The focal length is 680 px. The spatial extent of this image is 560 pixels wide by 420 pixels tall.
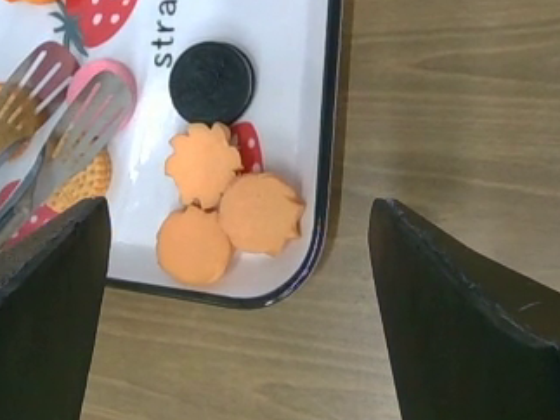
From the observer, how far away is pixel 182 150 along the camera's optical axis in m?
0.351

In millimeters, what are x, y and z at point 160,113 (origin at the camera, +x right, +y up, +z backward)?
(-67, 54, -372)

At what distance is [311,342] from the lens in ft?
1.145

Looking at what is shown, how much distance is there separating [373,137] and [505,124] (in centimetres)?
6.1

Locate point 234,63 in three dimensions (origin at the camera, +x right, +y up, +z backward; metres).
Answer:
(-0.023, 0.076, -0.344)

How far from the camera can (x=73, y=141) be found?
377mm

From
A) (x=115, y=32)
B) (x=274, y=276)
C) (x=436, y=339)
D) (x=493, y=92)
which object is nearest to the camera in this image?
(x=436, y=339)

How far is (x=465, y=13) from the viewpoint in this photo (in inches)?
12.47

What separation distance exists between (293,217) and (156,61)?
122mm

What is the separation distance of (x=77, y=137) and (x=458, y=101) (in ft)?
0.679

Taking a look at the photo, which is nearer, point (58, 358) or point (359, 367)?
point (58, 358)

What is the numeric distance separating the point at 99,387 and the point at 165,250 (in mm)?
100

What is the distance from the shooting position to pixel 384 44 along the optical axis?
1.085 ft

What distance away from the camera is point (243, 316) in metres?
0.361

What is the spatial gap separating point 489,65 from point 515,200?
6.3 cm

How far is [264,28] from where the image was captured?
34.8 centimetres

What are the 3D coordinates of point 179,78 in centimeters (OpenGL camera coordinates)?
(-5.4, 7.0, -35.5)

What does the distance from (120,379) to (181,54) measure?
185mm

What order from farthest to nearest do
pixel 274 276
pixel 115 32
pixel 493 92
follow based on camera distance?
1. pixel 115 32
2. pixel 274 276
3. pixel 493 92

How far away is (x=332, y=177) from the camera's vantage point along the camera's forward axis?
0.330 metres

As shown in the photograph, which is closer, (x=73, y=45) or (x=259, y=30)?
(x=259, y=30)

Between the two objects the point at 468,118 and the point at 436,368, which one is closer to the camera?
the point at 436,368

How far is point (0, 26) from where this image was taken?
16.15 inches
